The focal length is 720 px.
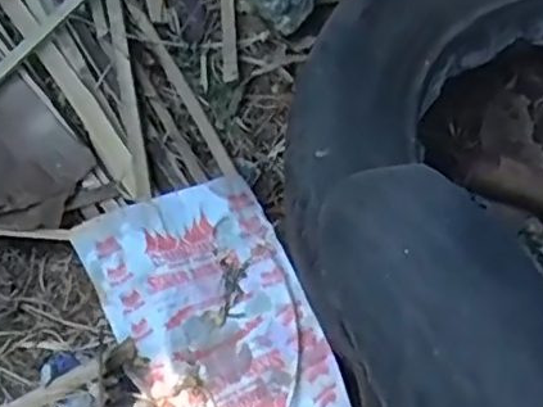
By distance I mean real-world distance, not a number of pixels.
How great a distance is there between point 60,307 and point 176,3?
414 millimetres

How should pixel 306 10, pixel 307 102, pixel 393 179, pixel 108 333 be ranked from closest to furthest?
pixel 393 179, pixel 307 102, pixel 108 333, pixel 306 10

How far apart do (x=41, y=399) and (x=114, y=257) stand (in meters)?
0.161

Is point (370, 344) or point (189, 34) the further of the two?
point (189, 34)

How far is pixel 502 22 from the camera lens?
827mm

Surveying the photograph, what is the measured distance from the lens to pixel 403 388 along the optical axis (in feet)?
1.466

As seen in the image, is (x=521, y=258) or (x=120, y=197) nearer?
(x=521, y=258)

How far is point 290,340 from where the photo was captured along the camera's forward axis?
2.378 feet

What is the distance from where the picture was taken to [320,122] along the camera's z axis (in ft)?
2.225

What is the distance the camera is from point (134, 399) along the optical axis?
688 millimetres

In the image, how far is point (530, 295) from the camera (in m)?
0.450

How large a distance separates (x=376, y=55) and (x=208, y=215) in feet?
0.824

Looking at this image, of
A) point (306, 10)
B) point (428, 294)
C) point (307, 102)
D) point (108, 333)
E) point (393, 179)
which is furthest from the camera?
point (306, 10)

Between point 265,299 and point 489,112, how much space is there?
370 millimetres

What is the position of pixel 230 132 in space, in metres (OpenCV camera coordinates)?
(-0.050, -0.086, 0.876)

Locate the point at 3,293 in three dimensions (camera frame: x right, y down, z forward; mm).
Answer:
(-295, 99, 786)

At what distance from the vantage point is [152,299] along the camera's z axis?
0.752 m

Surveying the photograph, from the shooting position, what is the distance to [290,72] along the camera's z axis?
87.3cm

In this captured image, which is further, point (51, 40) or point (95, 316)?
point (51, 40)

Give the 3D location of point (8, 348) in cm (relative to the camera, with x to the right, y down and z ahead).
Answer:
(-28.0, 15.4, 75.9)

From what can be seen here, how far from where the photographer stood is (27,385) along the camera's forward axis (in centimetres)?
73.9

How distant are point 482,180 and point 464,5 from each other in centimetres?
20.9

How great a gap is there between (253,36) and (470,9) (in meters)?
0.278
